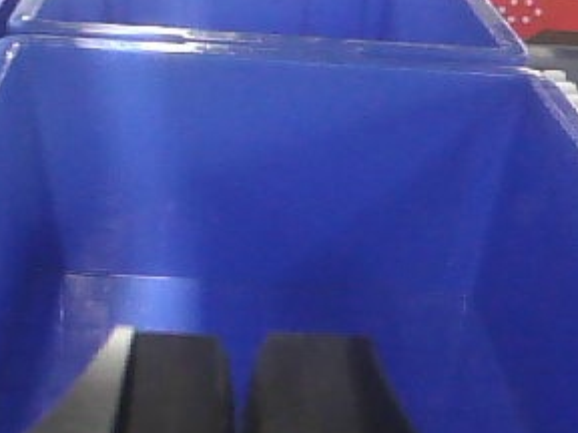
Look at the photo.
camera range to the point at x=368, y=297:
69 centimetres.
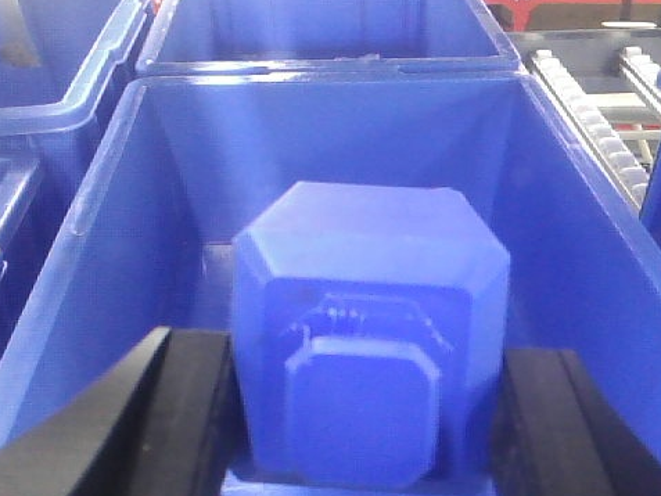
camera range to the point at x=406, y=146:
62 centimetres.
